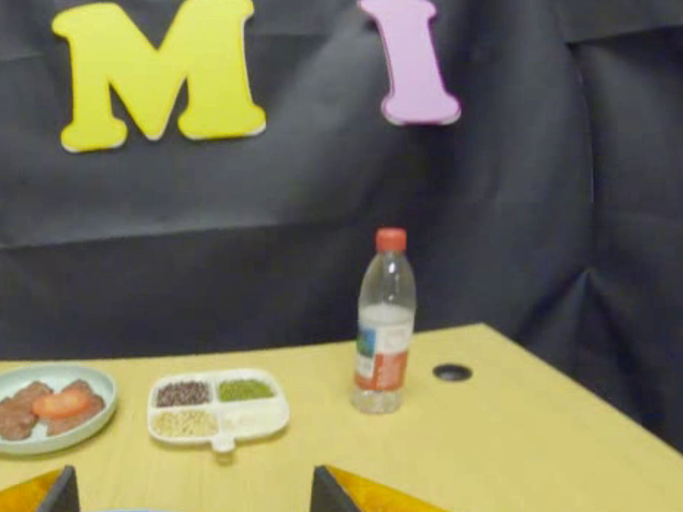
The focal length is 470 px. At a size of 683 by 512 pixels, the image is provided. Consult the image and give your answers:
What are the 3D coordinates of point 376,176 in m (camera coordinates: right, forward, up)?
(0.069, 0.860, 0.165)

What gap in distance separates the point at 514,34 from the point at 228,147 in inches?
26.53

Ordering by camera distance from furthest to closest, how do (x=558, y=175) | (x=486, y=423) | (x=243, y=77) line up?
(x=558, y=175), (x=243, y=77), (x=486, y=423)

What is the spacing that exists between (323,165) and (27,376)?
62.2 cm

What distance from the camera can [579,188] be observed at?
3.011 feet

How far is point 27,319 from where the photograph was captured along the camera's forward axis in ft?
2.275

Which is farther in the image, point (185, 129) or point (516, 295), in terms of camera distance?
point (516, 295)

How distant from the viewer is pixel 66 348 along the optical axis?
2.382 ft

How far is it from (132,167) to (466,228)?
2.098 ft

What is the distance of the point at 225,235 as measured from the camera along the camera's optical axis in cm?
79.3

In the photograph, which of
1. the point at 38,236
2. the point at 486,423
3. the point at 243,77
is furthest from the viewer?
the point at 243,77

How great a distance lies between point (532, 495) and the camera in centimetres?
36.1

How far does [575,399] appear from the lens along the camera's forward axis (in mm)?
539

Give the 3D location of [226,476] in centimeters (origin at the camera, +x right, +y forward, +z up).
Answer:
(-9.6, 39.1, -23.8)

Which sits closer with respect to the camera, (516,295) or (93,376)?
(93,376)

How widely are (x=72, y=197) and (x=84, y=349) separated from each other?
31.7 centimetres

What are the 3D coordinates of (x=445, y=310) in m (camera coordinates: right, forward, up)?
(0.218, 0.953, -0.123)

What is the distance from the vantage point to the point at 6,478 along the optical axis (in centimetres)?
32.6

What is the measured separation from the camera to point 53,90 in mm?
660

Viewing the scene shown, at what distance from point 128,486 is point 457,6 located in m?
1.057

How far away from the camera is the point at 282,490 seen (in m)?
0.377

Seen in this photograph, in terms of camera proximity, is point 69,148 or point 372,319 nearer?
point 372,319

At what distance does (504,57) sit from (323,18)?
382mm
